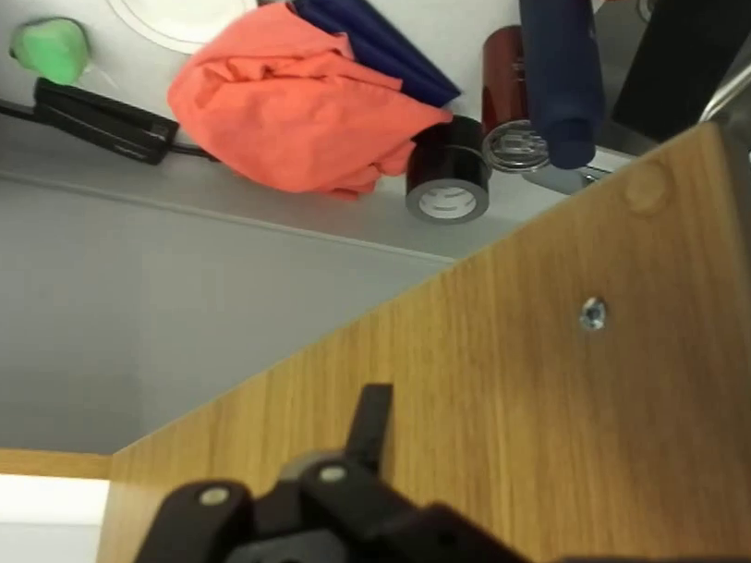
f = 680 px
Q1. Tell me which of the shiny metal screw @ x=591, y=317 and the cloth @ x=304, y=118 is more distant from the lens.
A1. the cloth

Q2. Do you know how wide the cloth @ x=304, y=118 is? A rough figure will do. Write numbers in words.
A2. two hundred eighty-three millimetres

